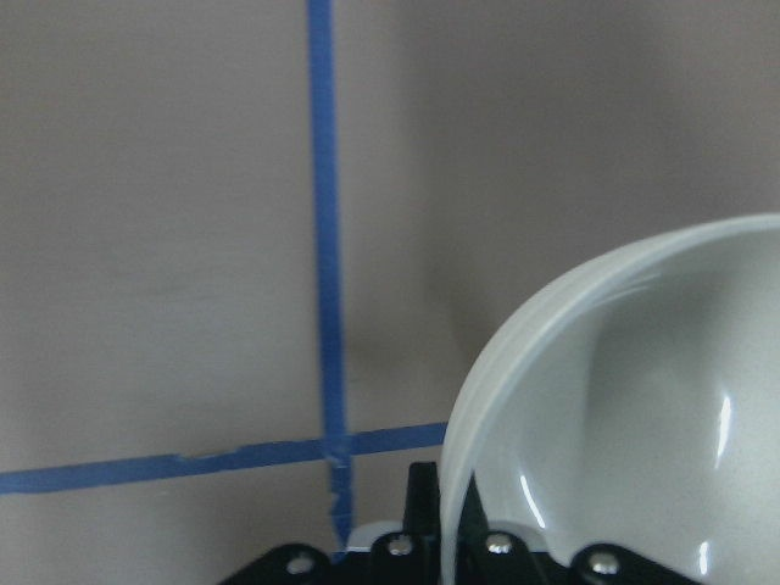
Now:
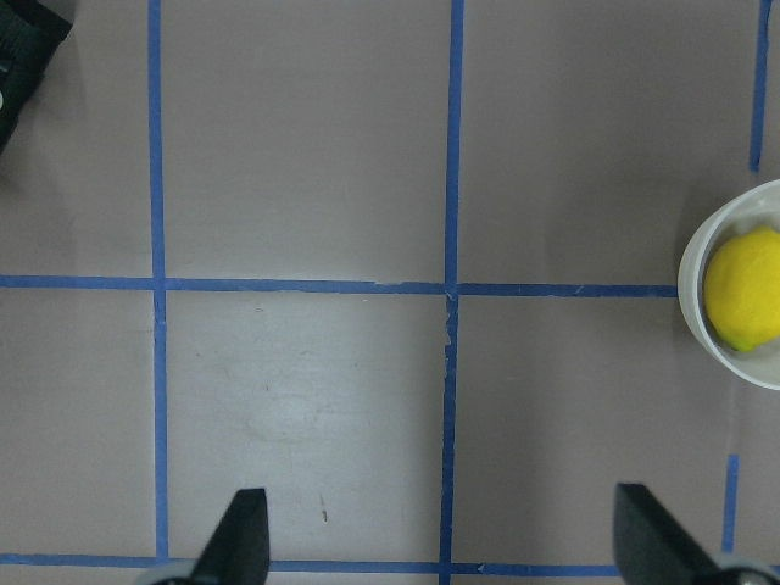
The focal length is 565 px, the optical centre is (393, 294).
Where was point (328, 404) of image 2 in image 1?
out of view
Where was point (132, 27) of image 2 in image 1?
out of view
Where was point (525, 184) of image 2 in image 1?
[456, 235]
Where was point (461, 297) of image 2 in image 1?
[356, 460]
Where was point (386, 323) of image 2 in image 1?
[214, 530]
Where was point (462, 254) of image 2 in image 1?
[349, 378]
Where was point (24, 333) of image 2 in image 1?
out of view
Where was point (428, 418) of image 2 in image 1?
out of view
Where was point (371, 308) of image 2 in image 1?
[178, 506]
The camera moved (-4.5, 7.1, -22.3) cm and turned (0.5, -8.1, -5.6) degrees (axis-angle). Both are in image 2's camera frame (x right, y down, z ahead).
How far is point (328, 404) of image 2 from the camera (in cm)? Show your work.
Match in image 1: out of view, so can't triangulate
Estimated depth: about 47.2 cm
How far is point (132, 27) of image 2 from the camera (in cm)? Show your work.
Match in image 1: out of view, so can't triangulate
Estimated depth: about 45.0 cm
